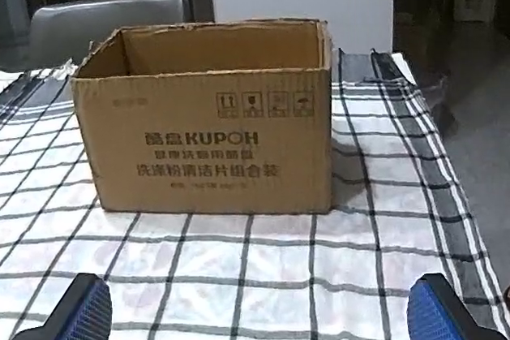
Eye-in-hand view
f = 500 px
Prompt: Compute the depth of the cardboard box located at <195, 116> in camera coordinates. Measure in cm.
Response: Somewhere near 43 centimetres.

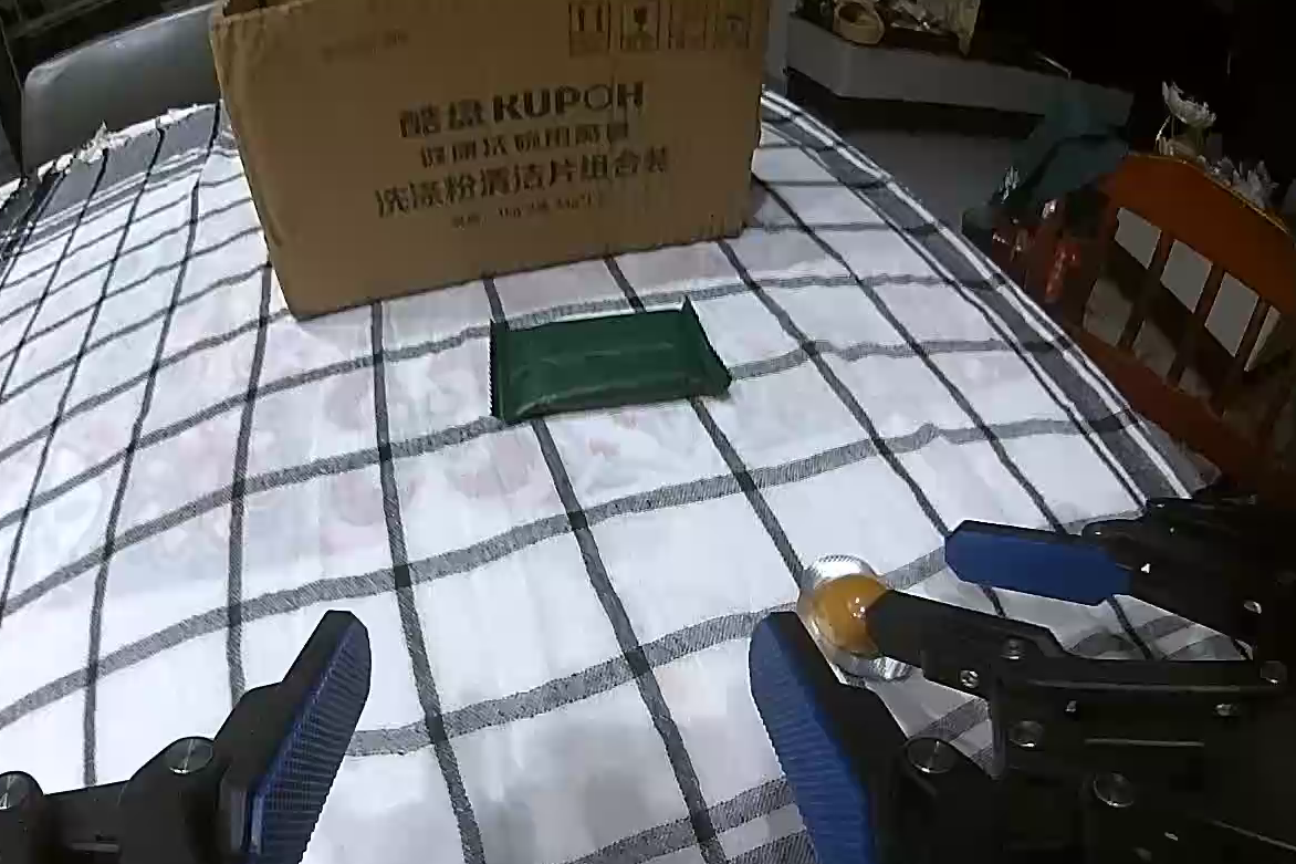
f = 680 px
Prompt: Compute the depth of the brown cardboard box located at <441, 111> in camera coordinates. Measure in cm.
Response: Somewhere near 24 centimetres.

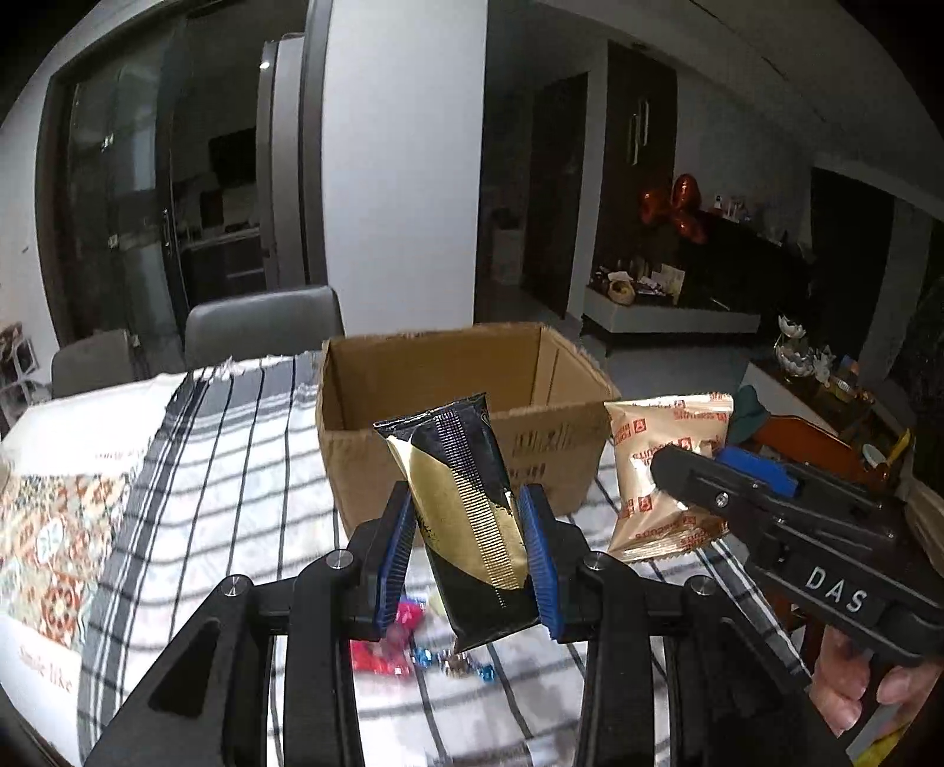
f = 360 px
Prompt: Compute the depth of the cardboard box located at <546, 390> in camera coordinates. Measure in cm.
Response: Somewhere near 40 centimetres.

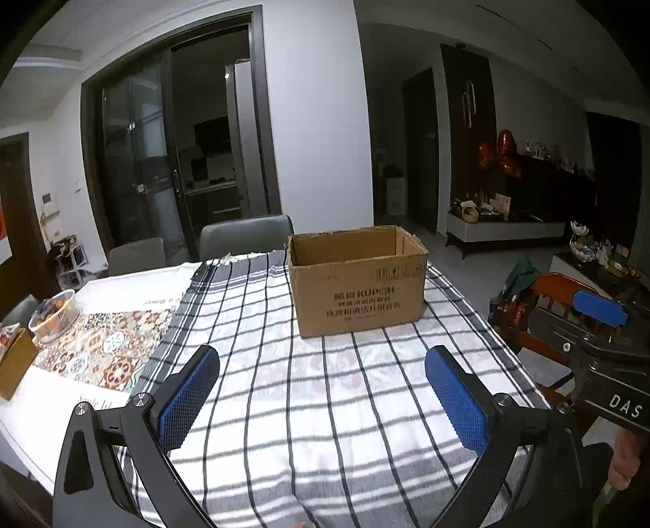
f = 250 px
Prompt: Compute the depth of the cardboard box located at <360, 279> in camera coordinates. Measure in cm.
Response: Somewhere near 37 centimetres.

